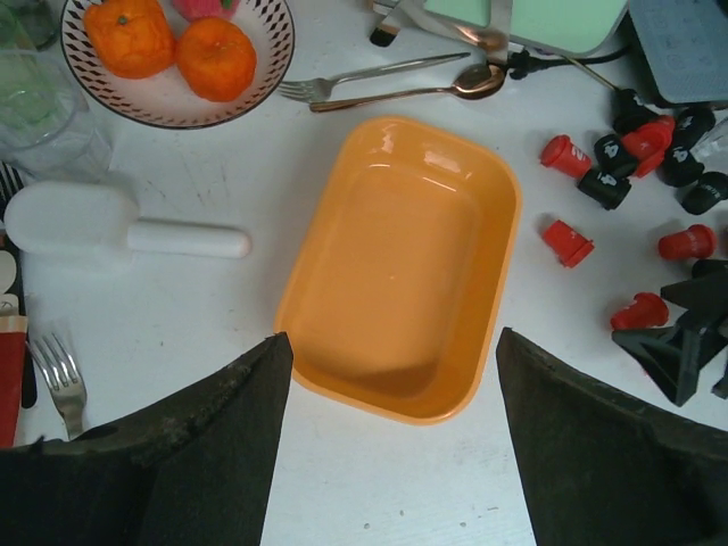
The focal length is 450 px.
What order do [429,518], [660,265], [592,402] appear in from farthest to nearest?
1. [660,265]
2. [429,518]
3. [592,402]

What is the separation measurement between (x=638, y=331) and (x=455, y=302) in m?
0.154

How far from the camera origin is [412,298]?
0.415 metres

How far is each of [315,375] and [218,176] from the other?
20.6 cm

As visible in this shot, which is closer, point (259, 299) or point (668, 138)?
point (259, 299)

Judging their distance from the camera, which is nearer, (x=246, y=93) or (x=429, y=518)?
(x=429, y=518)

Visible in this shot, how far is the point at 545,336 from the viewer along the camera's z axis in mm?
430

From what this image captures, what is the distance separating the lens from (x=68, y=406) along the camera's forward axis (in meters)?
0.352

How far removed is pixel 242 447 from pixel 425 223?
0.357 meters

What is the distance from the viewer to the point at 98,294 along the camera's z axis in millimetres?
377

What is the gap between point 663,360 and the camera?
35.9 centimetres

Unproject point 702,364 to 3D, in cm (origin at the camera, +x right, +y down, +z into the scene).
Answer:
(24.6, 6.5, 32.1)

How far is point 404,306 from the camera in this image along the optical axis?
0.412m

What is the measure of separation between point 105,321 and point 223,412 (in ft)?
1.127

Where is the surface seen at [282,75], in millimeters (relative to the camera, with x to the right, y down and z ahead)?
(-76, -184, 410)

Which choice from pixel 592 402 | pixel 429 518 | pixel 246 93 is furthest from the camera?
pixel 246 93

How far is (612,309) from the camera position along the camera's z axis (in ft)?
1.470

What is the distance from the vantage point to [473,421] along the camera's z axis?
0.400 meters

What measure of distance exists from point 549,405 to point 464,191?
0.363 metres

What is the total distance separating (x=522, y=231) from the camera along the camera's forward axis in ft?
1.488

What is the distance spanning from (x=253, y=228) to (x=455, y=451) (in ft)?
0.887

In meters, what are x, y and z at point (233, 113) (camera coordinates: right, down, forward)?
(-0.122, -0.150, 0.411)

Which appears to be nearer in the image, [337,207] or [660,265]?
[337,207]
